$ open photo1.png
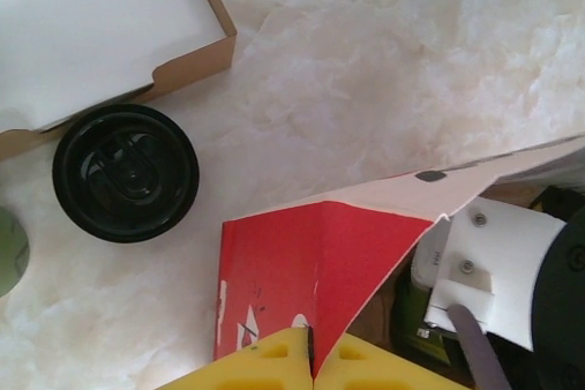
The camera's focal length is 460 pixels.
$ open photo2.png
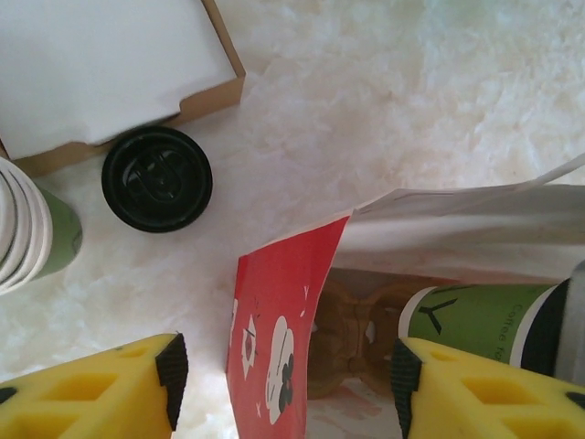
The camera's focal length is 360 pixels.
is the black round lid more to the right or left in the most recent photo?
Left.

